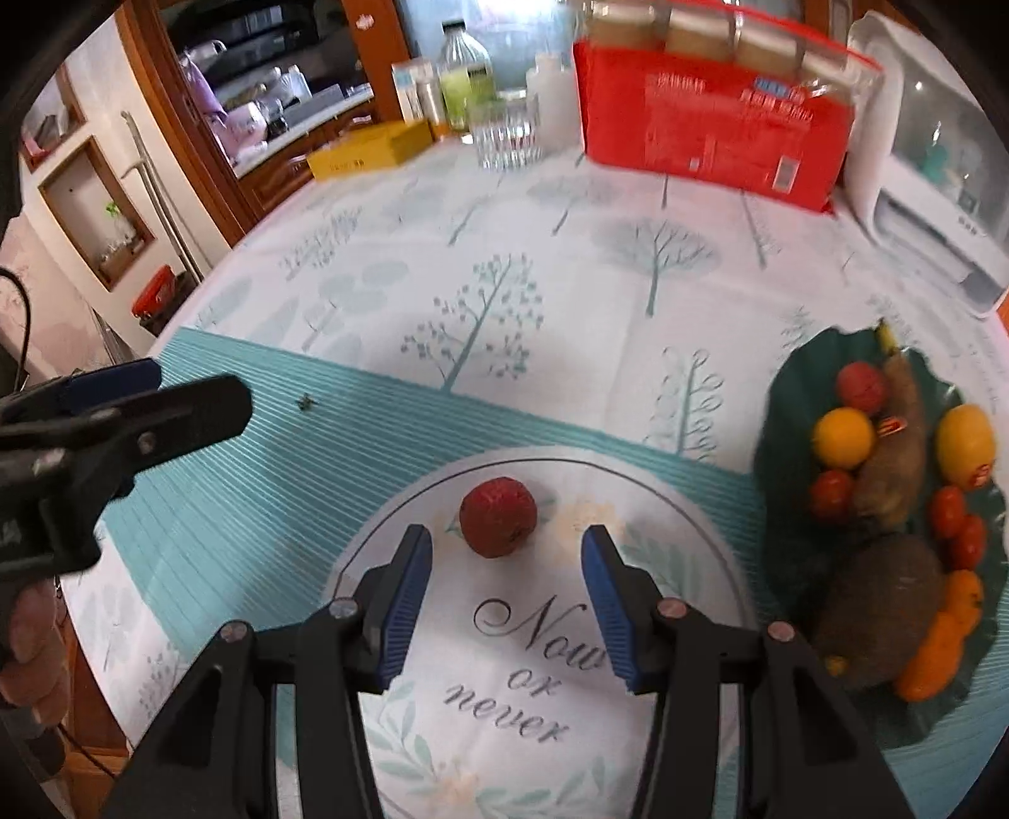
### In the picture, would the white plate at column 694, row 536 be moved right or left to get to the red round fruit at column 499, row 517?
left

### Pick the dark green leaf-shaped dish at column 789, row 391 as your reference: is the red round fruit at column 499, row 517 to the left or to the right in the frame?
left

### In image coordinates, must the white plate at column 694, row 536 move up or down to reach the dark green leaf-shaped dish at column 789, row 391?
up

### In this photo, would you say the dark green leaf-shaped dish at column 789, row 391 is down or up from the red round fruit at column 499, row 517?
up

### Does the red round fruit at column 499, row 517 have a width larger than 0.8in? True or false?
true

